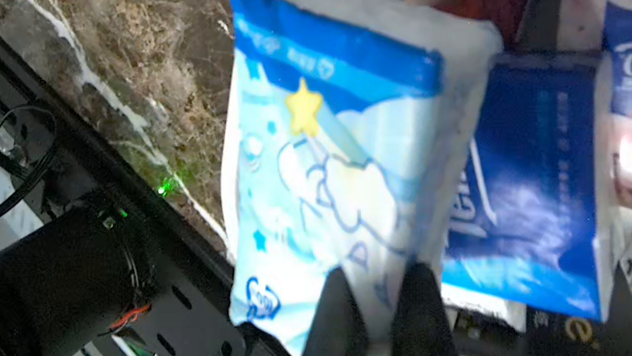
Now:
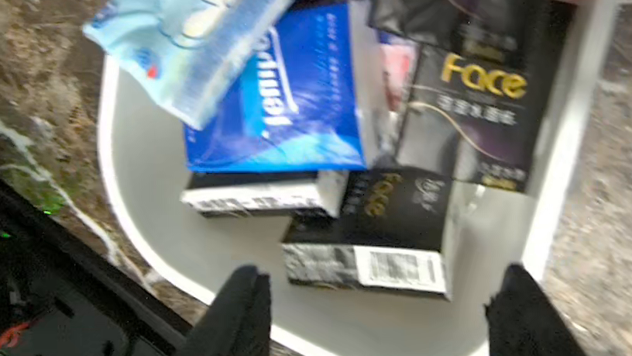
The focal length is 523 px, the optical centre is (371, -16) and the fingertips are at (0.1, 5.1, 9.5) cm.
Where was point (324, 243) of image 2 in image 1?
out of view
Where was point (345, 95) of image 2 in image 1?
[578, 217]
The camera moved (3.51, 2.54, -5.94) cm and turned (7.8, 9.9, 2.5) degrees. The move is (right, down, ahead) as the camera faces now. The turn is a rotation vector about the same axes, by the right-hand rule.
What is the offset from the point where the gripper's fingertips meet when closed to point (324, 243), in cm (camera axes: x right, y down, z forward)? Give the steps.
In image 1: out of view, so can't triangulate
Depth by eye ~ 18.9 cm
Right of the camera ~ -1.7 cm
Down from the camera ~ 8.7 cm
From the fingertips = (right, down, depth) - fingertips = (-1.7, 8.7, 18.9) - (0.1, 5.1, 9.5) = (-1.8, 3.6, 9.4) cm
Between the fingers? no
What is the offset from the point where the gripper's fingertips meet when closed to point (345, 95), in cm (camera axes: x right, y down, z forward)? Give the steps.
In image 1: (578, 217)
Lens distortion: small
Corrected for the turn = (578, 217) rotated by (-7.8, -9.9, -2.5) degrees = (501, 285)
Parallax in y = 285 - 95 = 190 px
Pixels from centre = 285 - (-16) = 301 px
Depth = (focal length * move down - pixels from centre * move ahead) / parallax = (523 * 2.54 - 301 * (-5.94)) / 190 = (1328.42 - (-1787.94)) / 190 = 3116.36 / 190 = 16.4 cm
Right of the camera ~ -0.8 cm
Down from the camera ~ 3.2 cm
From the fingertips = (right, down, depth) - fingertips = (-0.8, 3.2, 16.4) - (0.1, 5.1, 9.5) = (-0.9, -1.9, 6.9) cm
Between the fingers? no
